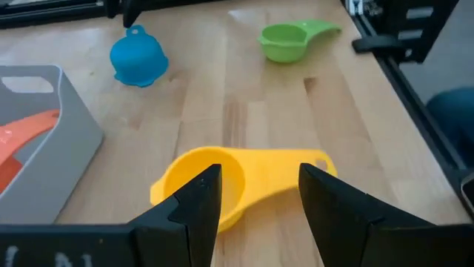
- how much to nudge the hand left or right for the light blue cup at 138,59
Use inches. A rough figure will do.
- Probably 5 inches to the left.
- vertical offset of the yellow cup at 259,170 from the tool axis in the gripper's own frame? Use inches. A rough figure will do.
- Move 1 inch down.
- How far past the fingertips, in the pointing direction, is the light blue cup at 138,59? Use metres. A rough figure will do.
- 0.21 metres more.
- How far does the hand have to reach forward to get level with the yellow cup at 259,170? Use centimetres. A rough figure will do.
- Still 6 centimetres.
